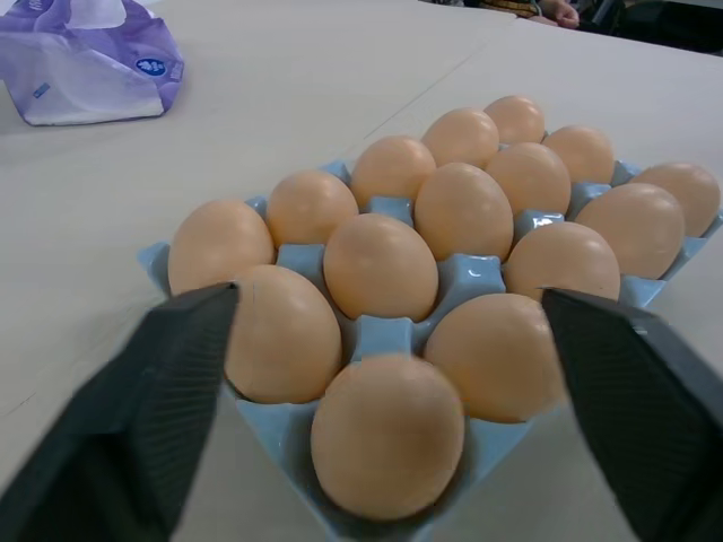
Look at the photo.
Measure how far the light blue egg carton at (384, 334) and the end egg at (386, 434) are from each other.
A: 0.038 m B: 0.068 m C: 0.021 m
-> A
Say which is nearer to the lens: the light blue egg carton at (384, 334) or the end egg at (386, 434).
A: the light blue egg carton B: the end egg
-> B
Does the end egg at (386, 434) surpass 0.069 m in width?
A: Yes B: No
-> B
